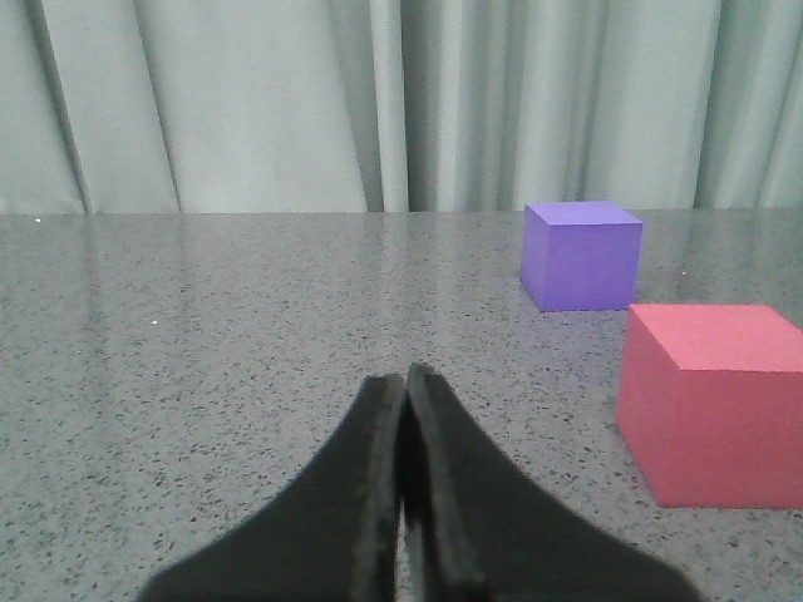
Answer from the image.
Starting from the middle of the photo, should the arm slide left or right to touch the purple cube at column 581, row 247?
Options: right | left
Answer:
right
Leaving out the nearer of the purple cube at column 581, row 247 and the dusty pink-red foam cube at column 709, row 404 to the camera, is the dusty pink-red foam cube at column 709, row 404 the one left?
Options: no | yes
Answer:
no
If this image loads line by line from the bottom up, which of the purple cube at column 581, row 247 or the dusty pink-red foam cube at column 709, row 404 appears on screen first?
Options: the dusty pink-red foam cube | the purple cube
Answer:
the dusty pink-red foam cube
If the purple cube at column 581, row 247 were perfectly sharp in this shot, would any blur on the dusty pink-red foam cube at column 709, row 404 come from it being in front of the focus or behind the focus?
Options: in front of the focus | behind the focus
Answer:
in front of the focus
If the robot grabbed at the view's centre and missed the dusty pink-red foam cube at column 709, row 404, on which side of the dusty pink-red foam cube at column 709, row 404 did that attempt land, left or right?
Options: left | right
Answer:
left
